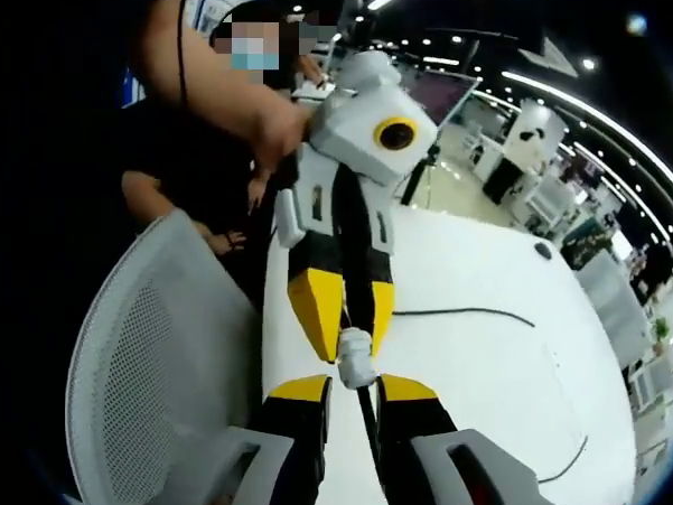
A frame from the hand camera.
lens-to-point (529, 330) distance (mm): 378
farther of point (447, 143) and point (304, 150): point (447, 143)
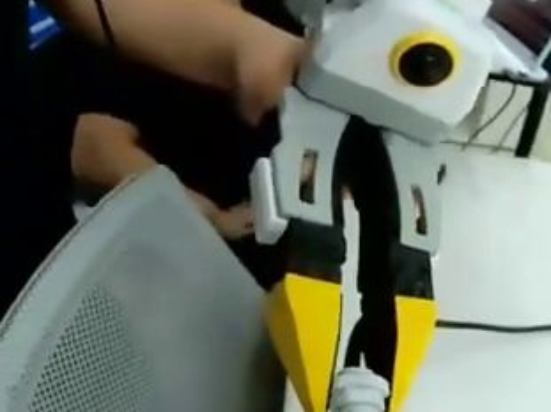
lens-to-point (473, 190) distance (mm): 446
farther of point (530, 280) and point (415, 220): point (530, 280)
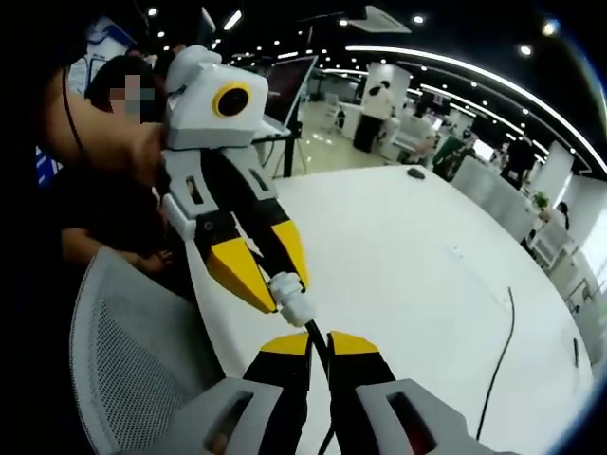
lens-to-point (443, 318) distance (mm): 304
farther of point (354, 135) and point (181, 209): point (354, 135)
